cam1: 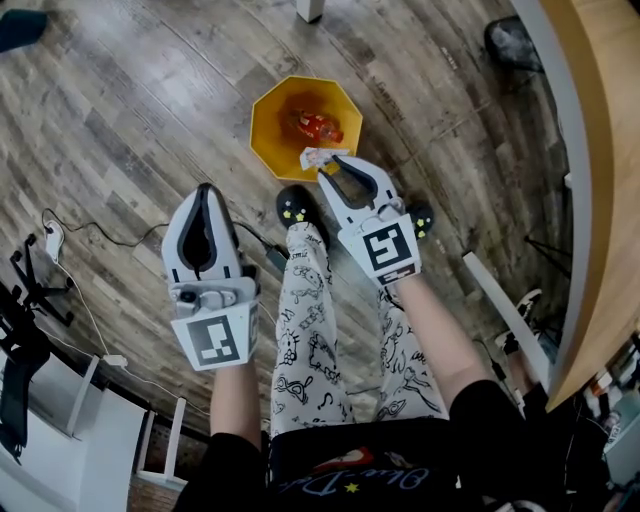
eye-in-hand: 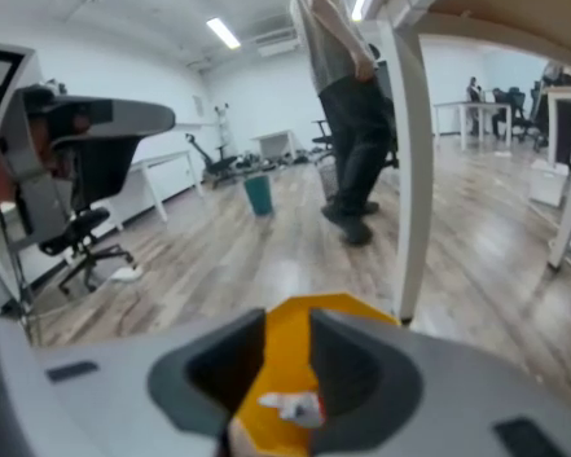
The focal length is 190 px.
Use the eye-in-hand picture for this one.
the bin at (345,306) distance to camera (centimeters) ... 29.2
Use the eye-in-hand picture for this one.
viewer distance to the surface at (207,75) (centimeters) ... 428.7
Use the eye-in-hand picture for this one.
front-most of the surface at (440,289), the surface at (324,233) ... surface at (440,289)
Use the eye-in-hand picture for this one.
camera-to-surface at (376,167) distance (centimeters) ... 77.0
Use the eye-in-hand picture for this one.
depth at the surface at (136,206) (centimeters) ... 255.9
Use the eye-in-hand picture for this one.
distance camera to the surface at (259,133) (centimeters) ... 483.7
